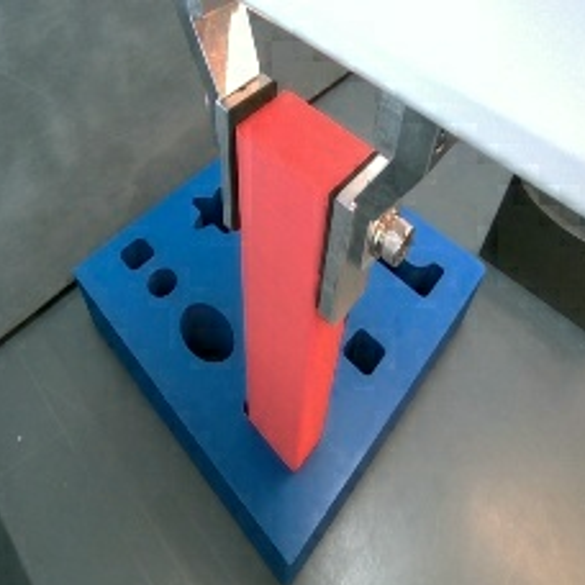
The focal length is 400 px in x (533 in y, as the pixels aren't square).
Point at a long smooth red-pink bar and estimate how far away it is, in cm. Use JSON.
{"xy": [291, 155], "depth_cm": 12.2}
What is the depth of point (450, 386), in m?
0.316
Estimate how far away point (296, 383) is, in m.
0.178
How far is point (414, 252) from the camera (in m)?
0.315
